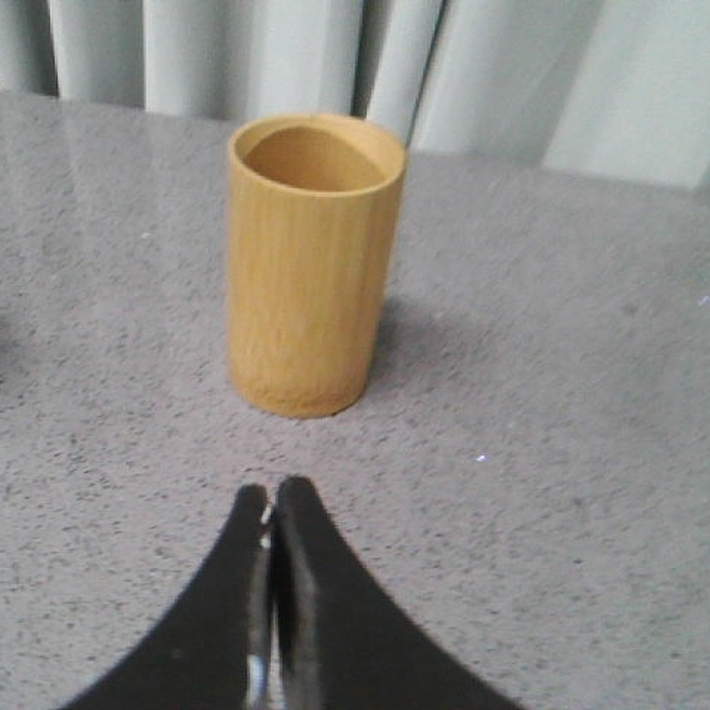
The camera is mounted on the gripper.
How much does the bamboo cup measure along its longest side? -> 146 mm
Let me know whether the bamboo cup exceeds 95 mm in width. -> no
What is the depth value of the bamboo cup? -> 359 mm
